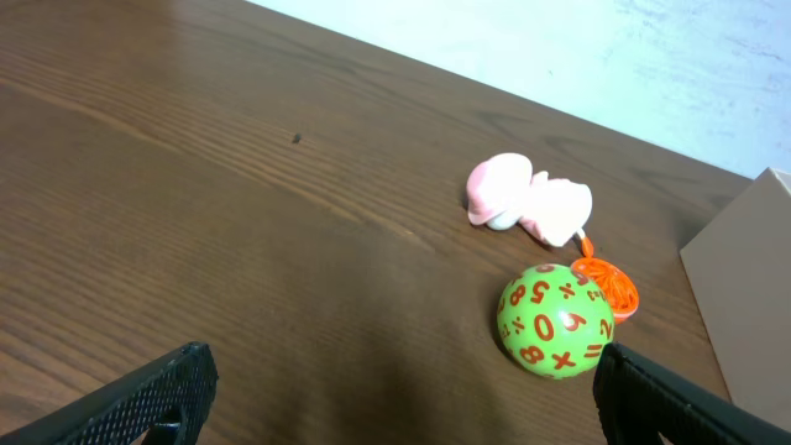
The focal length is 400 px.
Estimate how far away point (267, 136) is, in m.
0.364
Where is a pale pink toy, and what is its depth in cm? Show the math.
Location: (514, 197)
Opposite edges: (469, 181), (588, 214)
Size in pixels = sqrt((588 - 469)**2 + (214 - 181)**2) = 123 px
Actual size ~ 10.1 cm
Distance = focal length * actual size / size in pixels = 400 * 10.1 / 123 = 32.8 cm
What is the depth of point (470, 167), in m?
0.402
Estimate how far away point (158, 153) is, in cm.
31.6
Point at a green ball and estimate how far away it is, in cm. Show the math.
Location: (556, 325)
Opposite edges: (529, 370), (579, 273)
Size in pixels = sqrt((579 - 529)**2 + (370 - 273)**2) = 109 px
Actual size ~ 6.2 cm
Distance = focal length * actual size / size in pixels = 400 * 6.2 / 109 = 22.8 cm
